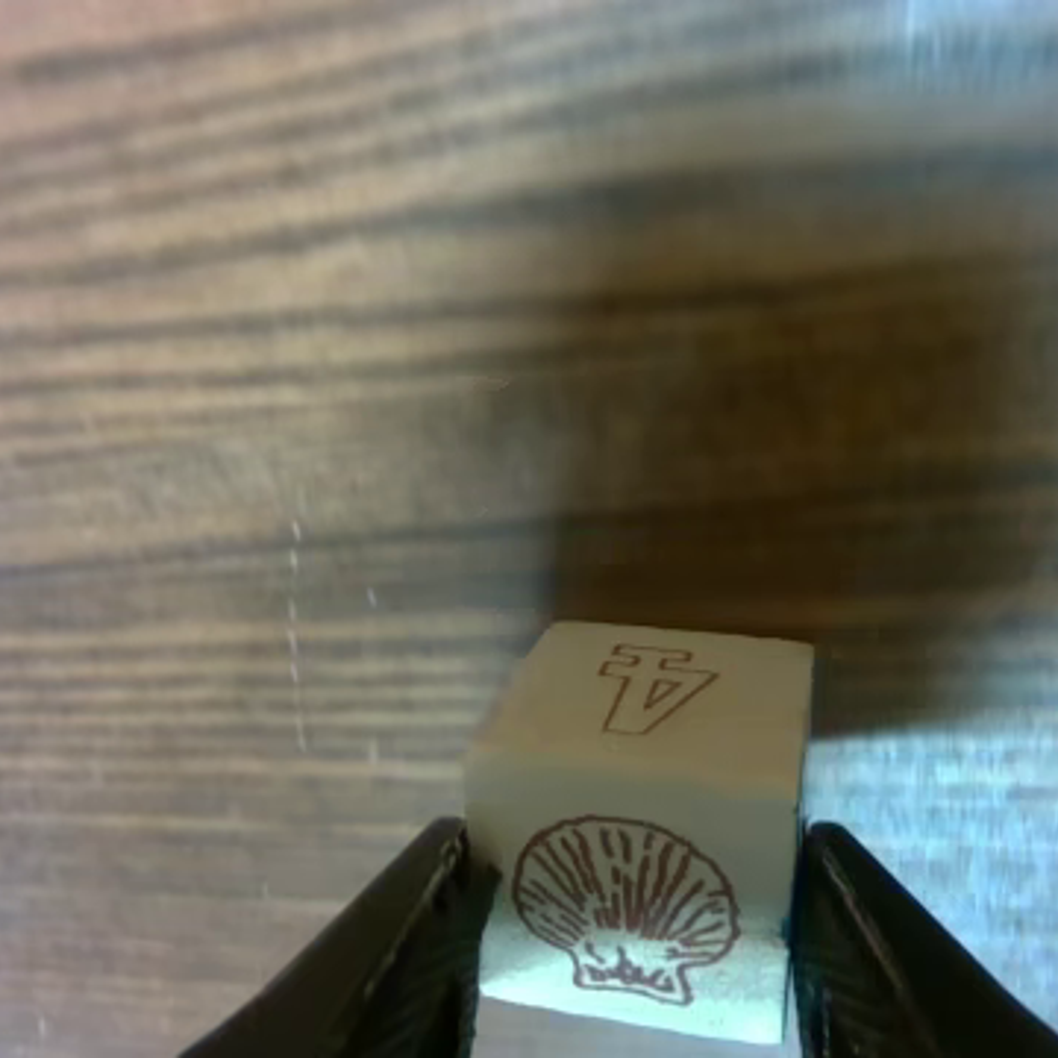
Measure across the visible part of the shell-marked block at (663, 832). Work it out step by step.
Physical size: about 3.0 cm
Edge pixels: (469, 816), (797, 843)
Size in pixels = sqrt((797 - 469)^2 + (843 - 816)^2) = 329 px
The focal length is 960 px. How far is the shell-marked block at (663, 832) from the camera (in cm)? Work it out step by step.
Distance = focal length * physical size / size in pixels = 960 * 3.0 / 329 = 8.8 cm
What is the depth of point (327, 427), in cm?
11.2
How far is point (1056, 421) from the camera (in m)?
0.095
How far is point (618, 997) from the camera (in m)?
0.090
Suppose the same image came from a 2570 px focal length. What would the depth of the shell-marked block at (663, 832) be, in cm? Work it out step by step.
Distance = focal length * physical size / size in pixels = 2570 * 3.0 / 329 = 23.4 cm
